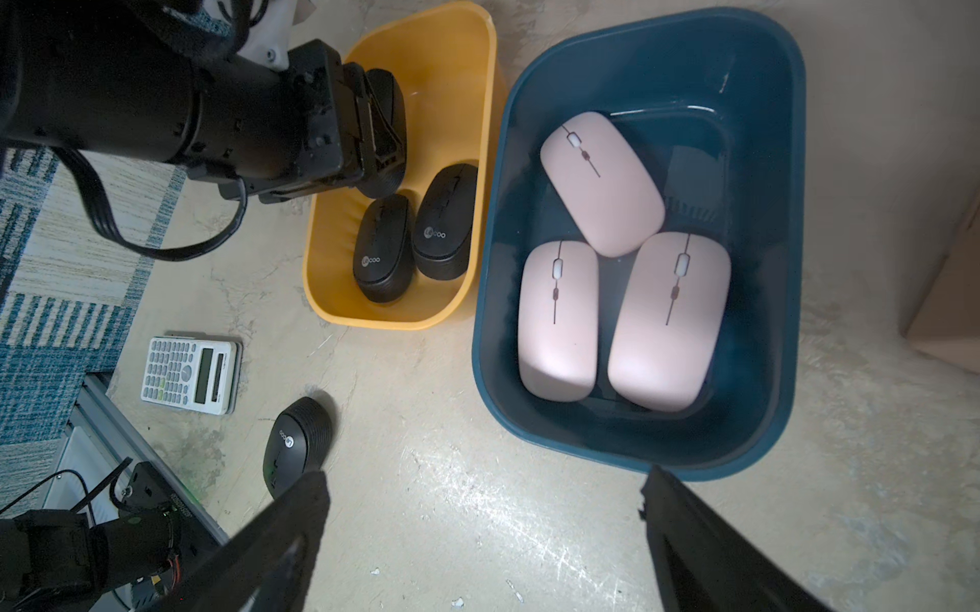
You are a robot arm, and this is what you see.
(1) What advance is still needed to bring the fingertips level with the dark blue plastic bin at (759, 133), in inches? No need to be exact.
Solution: 7
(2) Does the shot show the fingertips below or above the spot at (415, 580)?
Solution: above
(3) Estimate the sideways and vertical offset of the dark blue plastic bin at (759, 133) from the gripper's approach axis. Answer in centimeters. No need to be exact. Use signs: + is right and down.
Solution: 17, -8
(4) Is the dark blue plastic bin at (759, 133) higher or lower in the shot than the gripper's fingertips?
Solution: higher
